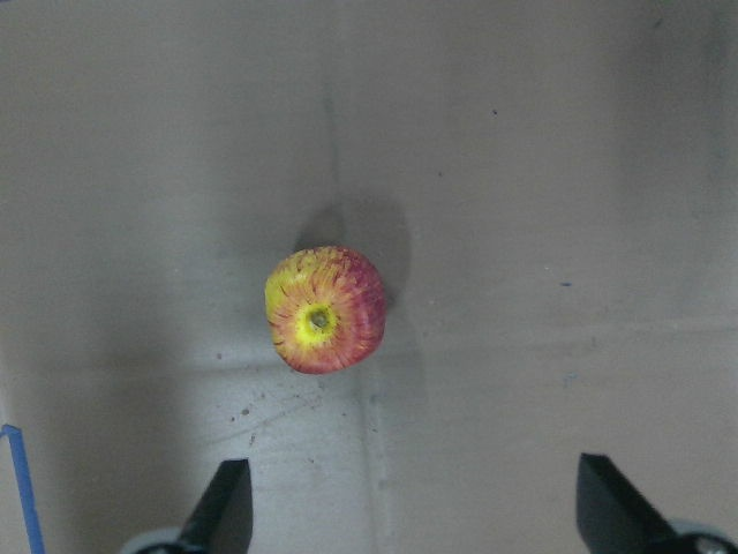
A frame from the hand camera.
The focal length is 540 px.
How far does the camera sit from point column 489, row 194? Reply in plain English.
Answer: As far as I can tell, point column 489, row 194 is 318 millimetres from the camera.
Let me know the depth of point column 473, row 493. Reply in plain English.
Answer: In camera coordinates, point column 473, row 493 has a depth of 346 millimetres.
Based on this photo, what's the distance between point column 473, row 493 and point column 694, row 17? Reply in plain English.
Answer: From point column 473, row 493 to point column 694, row 17 it is 313 millimetres.
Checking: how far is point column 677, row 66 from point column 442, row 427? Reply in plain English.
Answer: In the real scene, point column 677, row 66 and point column 442, row 427 are separated by 255 millimetres, point to point.
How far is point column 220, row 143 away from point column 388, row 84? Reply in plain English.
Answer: Between point column 220, row 143 and point column 388, row 84, the distance is 105 millimetres.
